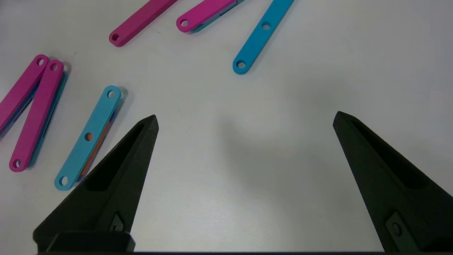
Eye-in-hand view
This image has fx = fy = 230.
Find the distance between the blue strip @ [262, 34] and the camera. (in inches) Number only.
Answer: 9.5
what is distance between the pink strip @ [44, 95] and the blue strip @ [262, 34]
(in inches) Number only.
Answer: 9.7
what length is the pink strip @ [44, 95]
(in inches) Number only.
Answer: 5.1
